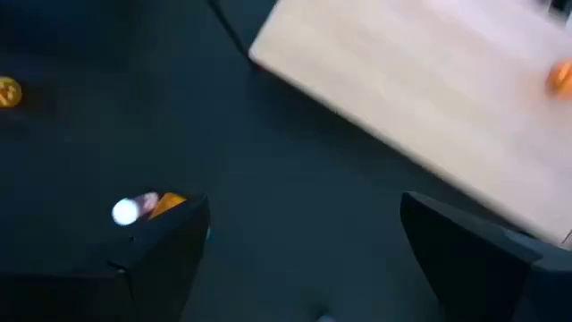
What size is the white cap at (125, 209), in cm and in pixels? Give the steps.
Actual size ≈ 3.3 cm
Opposite edges: (125, 199), (125, 224)
Size in the image = 224 - 199 = 25 px
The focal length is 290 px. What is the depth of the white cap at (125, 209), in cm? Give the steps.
Depth = focal length * actual size / size in the image = 290 * 3.3 / 25 = 38.3 cm
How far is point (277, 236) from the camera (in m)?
0.375
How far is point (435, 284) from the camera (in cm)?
8.8
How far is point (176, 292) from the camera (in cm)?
8.2
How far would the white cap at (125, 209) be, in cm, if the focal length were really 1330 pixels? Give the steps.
Depth = focal length * actual size / size in the image = 1330 * 3.3 / 25 = 175.6 cm
